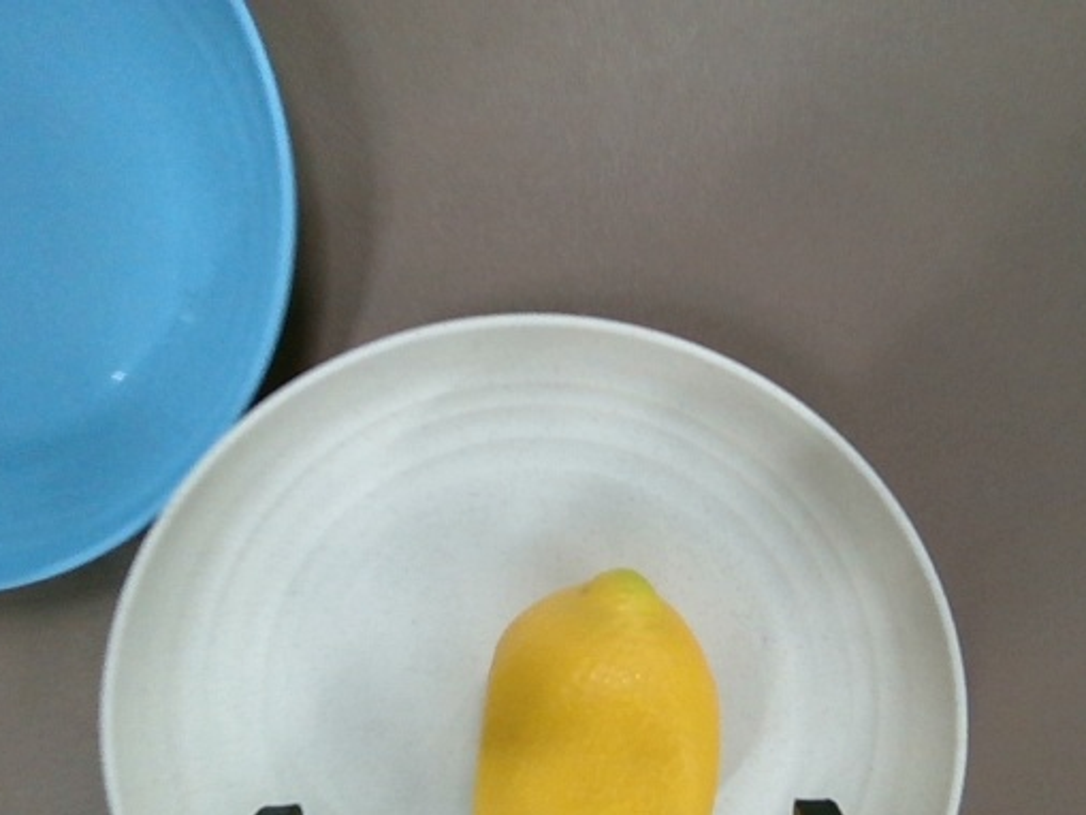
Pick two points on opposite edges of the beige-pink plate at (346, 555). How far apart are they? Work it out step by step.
Physical size ~ 22.2 cm
Edge pixels: (103, 669), (963, 669)
Size in pixels = 963 - 103 = 860 px
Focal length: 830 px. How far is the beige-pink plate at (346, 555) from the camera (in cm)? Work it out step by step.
Distance = focal length * physical size / size in pixels = 830 * 22.2 / 860 = 21.4 cm
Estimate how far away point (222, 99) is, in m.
0.213
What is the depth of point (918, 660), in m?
0.223
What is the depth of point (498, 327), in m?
0.208
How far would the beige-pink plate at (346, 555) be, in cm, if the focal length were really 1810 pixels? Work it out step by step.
Distance = focal length * physical size / size in pixels = 1810 * 22.2 / 860 = 46.7 cm
